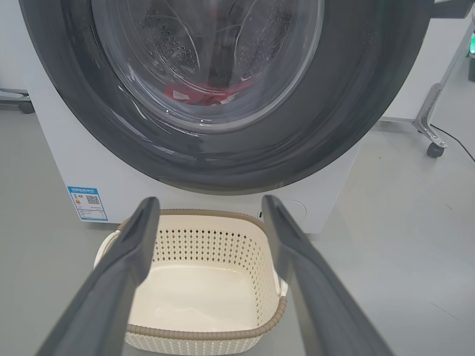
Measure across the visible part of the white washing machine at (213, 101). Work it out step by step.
True size ≈ 47.3 cm
Opposite edges: (32, 101), (390, 101)
Apparent size = 390 - 32 = 358 px
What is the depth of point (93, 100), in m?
0.359
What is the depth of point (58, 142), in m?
0.428
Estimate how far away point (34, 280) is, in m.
0.435
